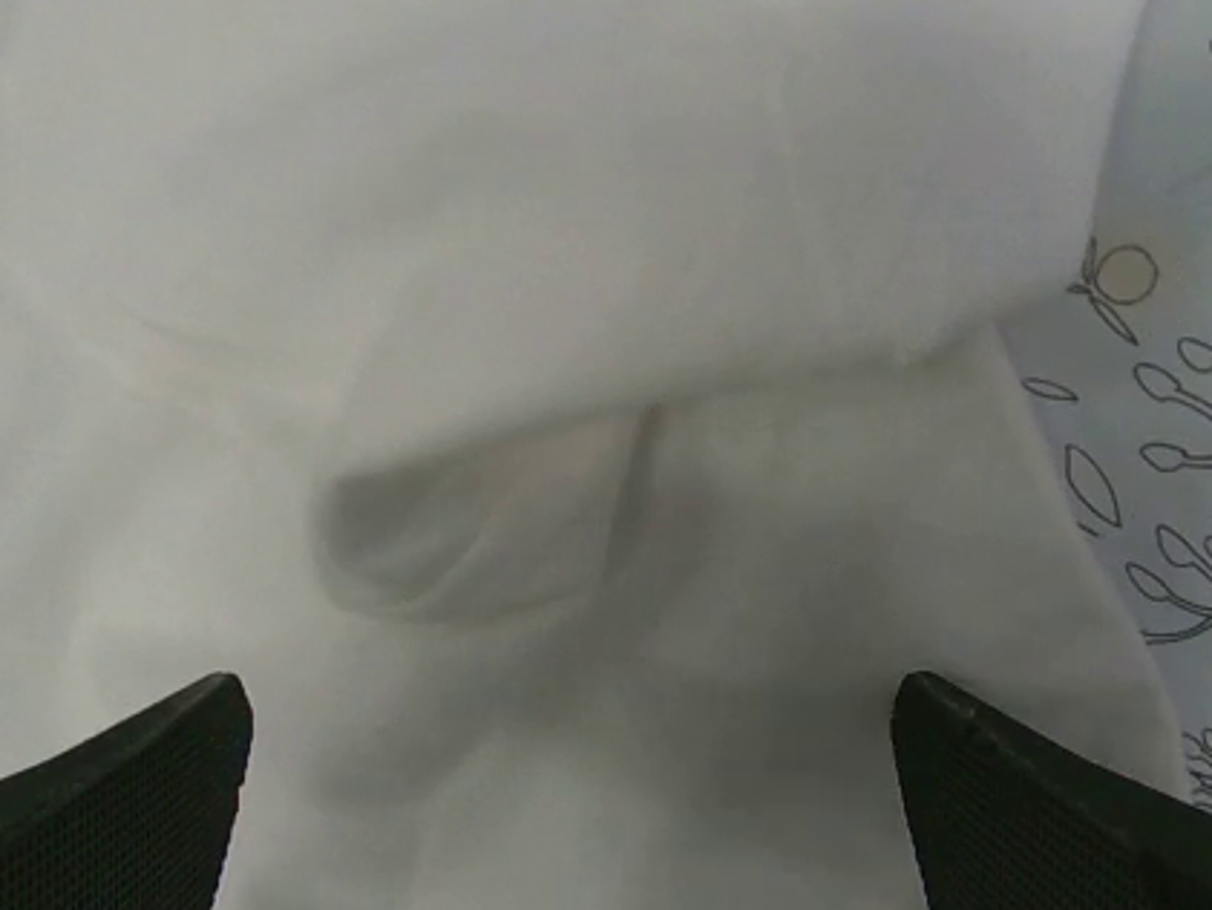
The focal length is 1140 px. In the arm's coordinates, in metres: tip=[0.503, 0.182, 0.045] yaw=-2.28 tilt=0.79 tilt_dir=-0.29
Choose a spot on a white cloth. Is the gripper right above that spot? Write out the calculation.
White cloth: pixel (243, 309)
Where the gripper would land: (627, 659)
Gap right in the picture ≈ -0.065 m
Gap up in the picture ≈ 0.052 m
Picture right, in the arm's axes = (cos(yaw), sin(yaw)) = (cos(-2.28), sin(-2.28)) = (-0.651, -0.759)
Picture up, in the arm's axes = (-sin(yaw), cos(yaw)) = (0.759, -0.651)
Move = gap right · picture right + gap up · picture up = -0.065 · (-0.651, -0.759) + 0.052 · (0.759, -0.651) = (0.082, 0.015) m
New position = tip + move = (0.503, 0.182) + (0.082, 0.015) = (0.585, 0.197) m
Length of the move = √(0.082² + 0.015²) = 0.083 m
Lined up (within 0.02 m)? 0.083 ≥ 0.02, so no
